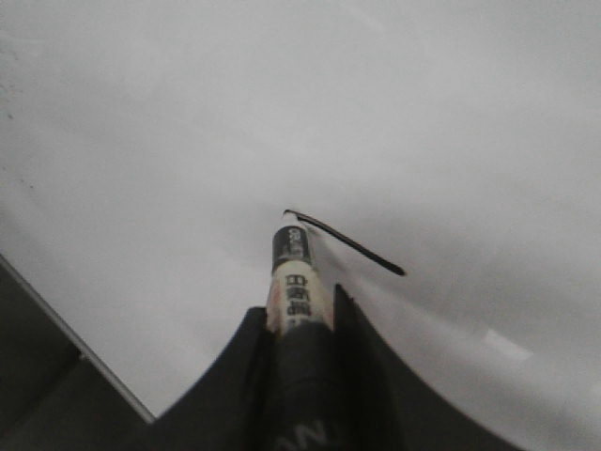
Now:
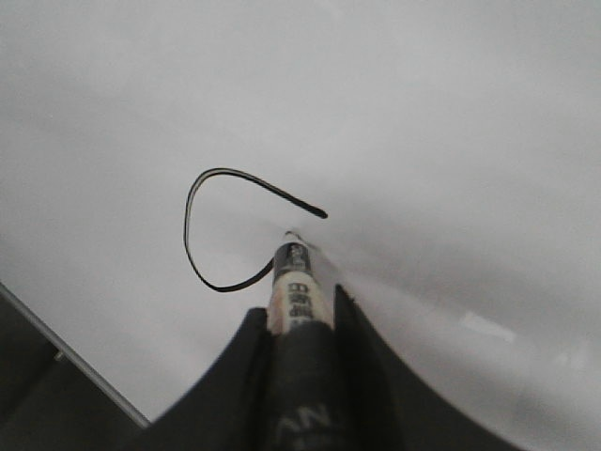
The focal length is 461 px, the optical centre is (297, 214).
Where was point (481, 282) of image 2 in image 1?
[581, 357]
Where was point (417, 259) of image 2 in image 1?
[504, 323]
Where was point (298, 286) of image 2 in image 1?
moved
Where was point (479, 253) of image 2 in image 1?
[583, 326]
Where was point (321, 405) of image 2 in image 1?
on the gripper
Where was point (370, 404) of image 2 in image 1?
on the gripper
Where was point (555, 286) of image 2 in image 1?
out of view
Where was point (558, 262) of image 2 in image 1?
out of view
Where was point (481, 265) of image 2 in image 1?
[584, 339]
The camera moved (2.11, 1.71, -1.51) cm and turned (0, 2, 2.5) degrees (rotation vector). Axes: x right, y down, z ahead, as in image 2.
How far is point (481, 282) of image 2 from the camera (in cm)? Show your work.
In image 1: (581, 357)
Lens distortion: small
Without the rotation = (581, 357) rotated by (0, -2, -2.5) degrees = (565, 342)
Shift in x = 565 - 481 = 84 px
Pixels from centre = 565 - 297 = 268 px
Depth = (focal length * move right - pixels from centre * move ahead) / shift = (461 * 2.11 - 268 * (-1.51)) / 84 = (972.71 - (-404.68)) / 84 = 1377.39 / 84 = 16.4 cm
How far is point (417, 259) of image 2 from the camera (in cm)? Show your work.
In image 1: (504, 323)
Lens distortion: small
Without the rotation = (504, 323) rotated by (0, -2, -2.5) degrees = (489, 313)
Shift in x = 489 - 417 = 72 px
Pixels from centre = 489 - 297 = 192 px
Depth = (focal length * move right - pixels from centre * move ahead) / shift = (461 * 2.11 - 192 * (-1.51)) / 72 = (972.71 - (-289.92)) / 72 = 1262.63 / 72 = 17.5 cm
